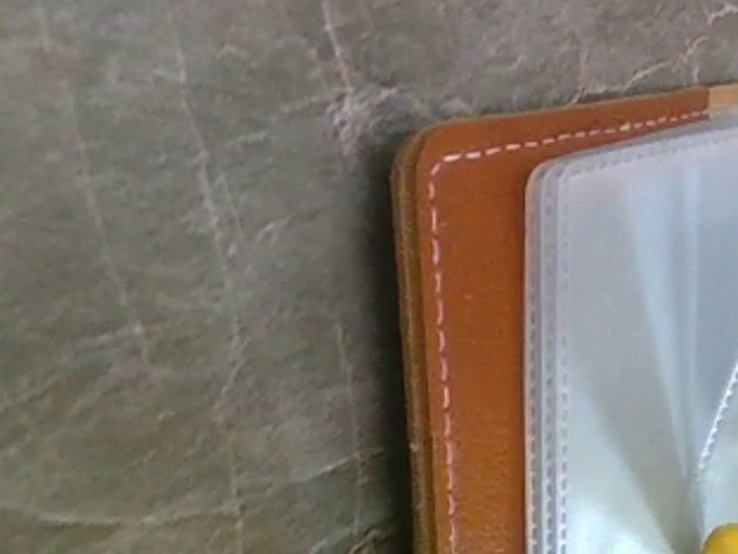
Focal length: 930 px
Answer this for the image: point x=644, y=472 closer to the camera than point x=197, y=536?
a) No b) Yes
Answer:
a
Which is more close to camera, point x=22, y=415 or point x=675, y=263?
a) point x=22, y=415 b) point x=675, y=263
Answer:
a
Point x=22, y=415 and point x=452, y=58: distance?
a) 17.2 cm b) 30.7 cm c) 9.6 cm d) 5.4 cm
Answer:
d
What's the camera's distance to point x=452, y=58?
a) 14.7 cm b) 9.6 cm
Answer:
b
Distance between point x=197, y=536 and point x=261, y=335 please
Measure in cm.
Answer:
1.9 cm
